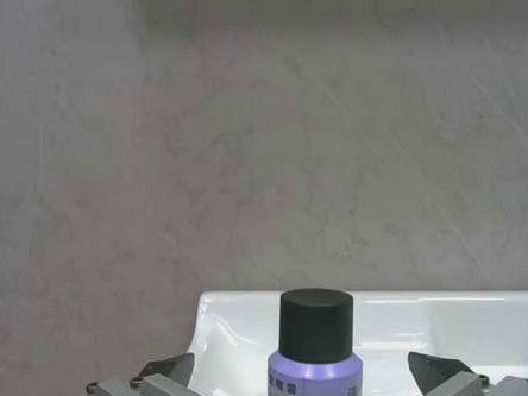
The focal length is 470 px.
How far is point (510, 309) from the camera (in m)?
0.438
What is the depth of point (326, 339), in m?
0.206
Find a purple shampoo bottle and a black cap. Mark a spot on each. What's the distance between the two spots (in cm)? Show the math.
Purple shampoo bottle: at (314, 368), depth ≈ 20.3 cm
Black cap: at (316, 314), depth ≈ 20.6 cm
Gap across the image ≈ 2.3 cm
Depth gap = 20.6 − 20.3 = 0.3 cm
Straight-line distance = √(gap across the image² + depth gap²) = √(2.3² + 0.3²) = 2.3 cm
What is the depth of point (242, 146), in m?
0.441
